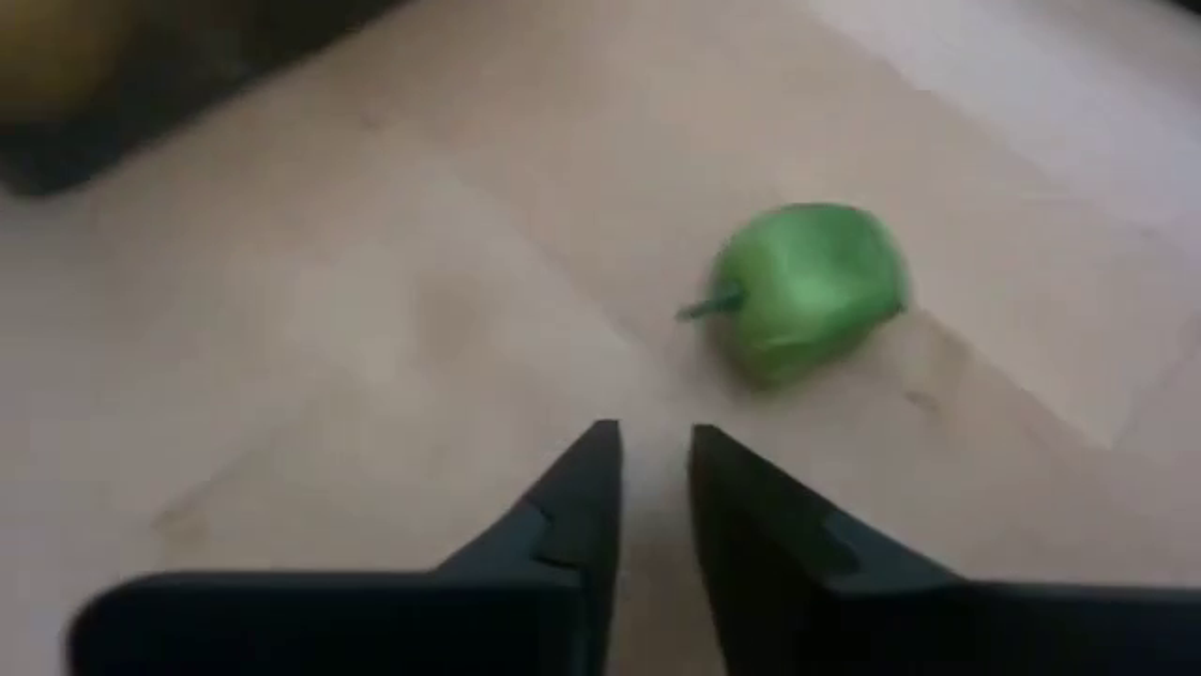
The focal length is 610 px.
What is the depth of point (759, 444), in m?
0.115
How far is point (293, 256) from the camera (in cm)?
13.2
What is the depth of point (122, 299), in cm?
13.0
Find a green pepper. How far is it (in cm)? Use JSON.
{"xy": [811, 288], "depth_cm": 9.9}
